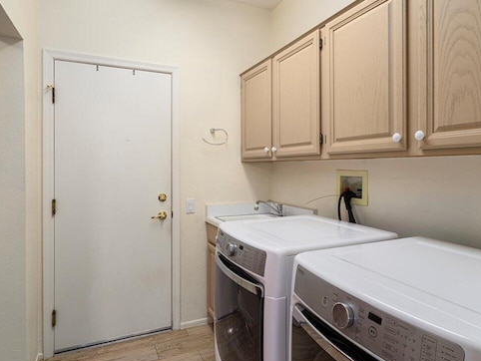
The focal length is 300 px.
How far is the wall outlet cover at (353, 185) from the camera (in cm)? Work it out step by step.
Endpoints: (353, 169), (353, 204)
Real span ~ 21.8 cm
Span in the image = 204 - 169 = 35 px
Distance from the camera = focal length * real span / span in the image = 300 * 21.8 / 35 = 186.9 cm
